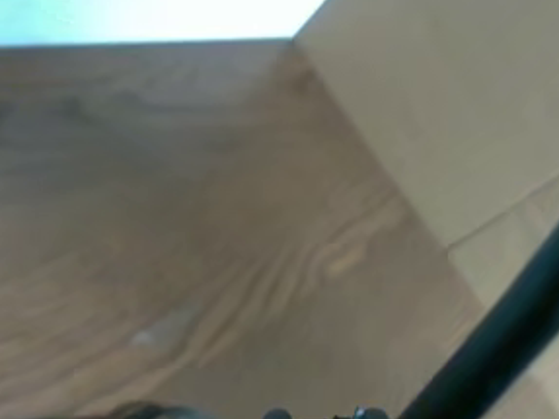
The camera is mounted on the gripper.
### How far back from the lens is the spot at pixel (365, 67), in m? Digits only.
0.953

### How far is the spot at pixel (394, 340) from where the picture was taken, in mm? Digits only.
750

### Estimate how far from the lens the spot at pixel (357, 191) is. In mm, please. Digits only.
882

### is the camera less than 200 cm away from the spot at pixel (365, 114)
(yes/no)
Yes.

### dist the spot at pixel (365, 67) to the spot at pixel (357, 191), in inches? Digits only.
8.0

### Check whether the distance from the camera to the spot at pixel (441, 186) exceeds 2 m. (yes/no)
No.

